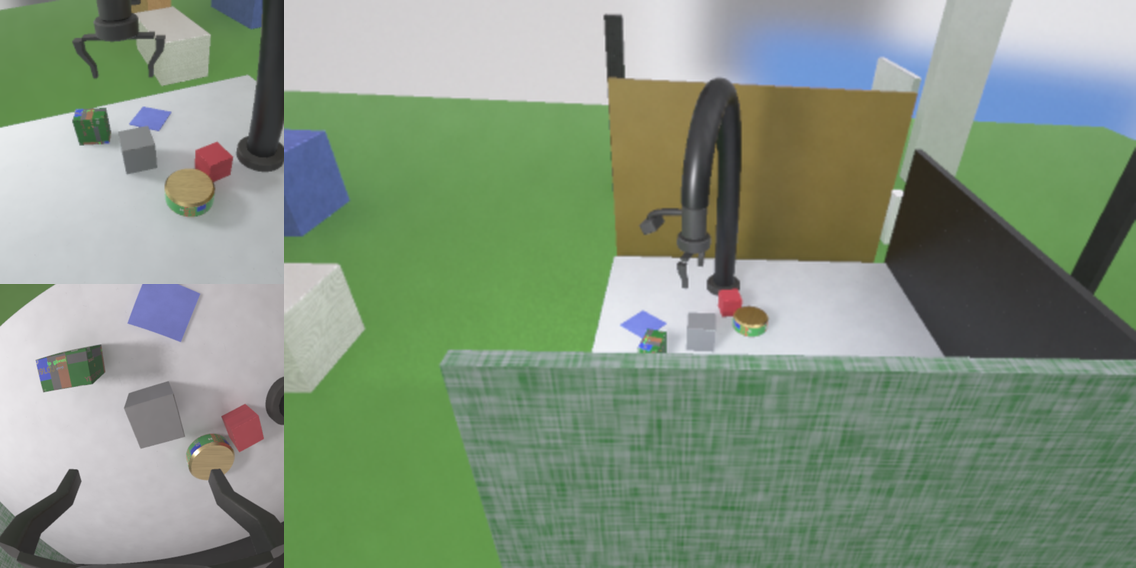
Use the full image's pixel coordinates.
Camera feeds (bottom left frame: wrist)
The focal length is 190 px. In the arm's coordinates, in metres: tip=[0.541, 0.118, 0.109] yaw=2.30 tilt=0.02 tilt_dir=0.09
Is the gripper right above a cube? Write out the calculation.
Cube: pixel (154, 415)
Going straight down, the gripper lands at: (146, 408)
Error right in the picture ~ 0.010 m
Error up in the picture ~ -0.010 m
Picture right, in the arm's axes = (cos(yaw), sin(yaw)) = (cos(2.30), sin(2.30)) = (-0.666, 0.746)
Picture up, in the arm's axes = (-sin(yaw), cos(yaw)) = (-0.746, -0.666)
Move = error right * picture right + error up * picture up = 0.010 * (-0.666, 0.746) + (-0.010) * (-0.746, -0.666) = (0.001, 0.014) m
Target = tip + move = (0.541, 0.118) + (0.001, 0.014) = (0.542, 0.132) m
Distance to move = sqrt(0.001**2 + 0.014**2) = 0.014 m
Lined up (within 0.02 m)? 0.014 < 0.02, so yes
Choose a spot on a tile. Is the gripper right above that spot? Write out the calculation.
Tile: pixel (163, 309)
Going straight down, the gripper lands at: (146, 408)
Error right in the picture ~ 0.023 m
Error up in the picture ~ 0.125 m
Picture right, in the arm's axes = (cos(yaw), sin(yaw)) = (cos(2.30), sin(2.30)) = (-0.666, 0.746)
Picture up, in the arm's axes = (-sin(yaw), cos(yaw)) = (-0.746, -0.666)
Move = error right * picture right + error up * picture up = 0.023 * (-0.666, 0.746) + 0.125 * (-0.746, -0.666) = (-0.109, -0.066) m
Target = tip + move = (0.541, 0.118) + (-0.109, -0.066) = (0.432, 0.052) m
Distance to move = sqrt((-0.109)**2 + (-0.066)**2) = 0.127 m
Lined up (within 0.02 m)? 0.127 >= 0.02, so no
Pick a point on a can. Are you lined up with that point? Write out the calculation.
Can: pixel (209, 455)
Going straight down, the gripper lands at: (146, 408)
Error right in the picture ~ 0.104 m
Error up in the picture ~ -0.094 m
Picture right, in the arm's axes = (cos(yaw), sin(yaw)) = (cos(2.30), sin(2.30)) = (-0.666, 0.746)
Picture up, in the arm's axes = (-sin(yaw), cos(yaw)) = (-0.746, -0.666)
Move = error right * picture right + error up * picture up = 0.104 * (-0.666, 0.746) + (-0.094) * (-0.746, -0.666) = (0.001, 0.140) m
Target = tip + move = (0.541, 0.118) + (0.001, 0.140) = (0.542, 0.258) m
Distance to move = sqrt(0.001**2 + 0.140**2) = 0.140 m
Lined up (within 0.02 m)? 0.140 >= 0.02, so no
